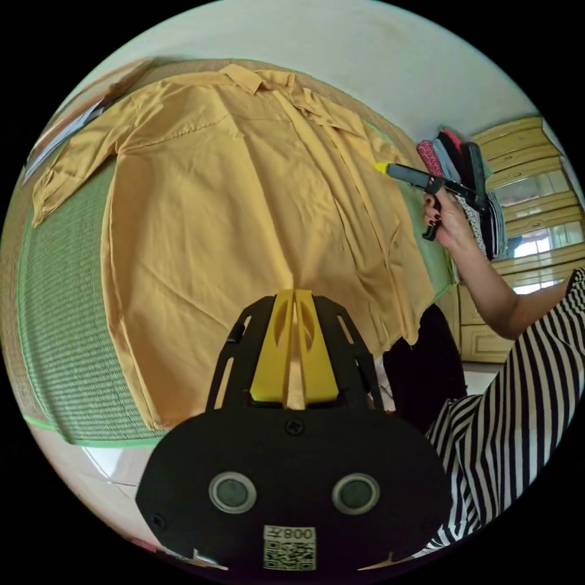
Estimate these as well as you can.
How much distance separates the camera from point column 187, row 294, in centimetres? The z-distance from the camera to point column 187, row 294 is 13.6 centimetres.
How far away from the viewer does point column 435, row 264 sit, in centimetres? In this image, the depth of point column 435, row 264 is roughly 39.3 centimetres.
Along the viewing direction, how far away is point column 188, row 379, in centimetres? The distance between the lens and point column 188, row 379 is 12.9 centimetres.
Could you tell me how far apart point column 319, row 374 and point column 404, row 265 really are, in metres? The Euclidean distance from point column 319, row 374 to point column 404, row 265 measures 0.321 metres.
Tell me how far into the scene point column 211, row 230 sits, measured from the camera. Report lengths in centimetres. The distance from the camera to point column 211, row 230 is 15.1 centimetres.
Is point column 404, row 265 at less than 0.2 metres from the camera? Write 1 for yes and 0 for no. 0
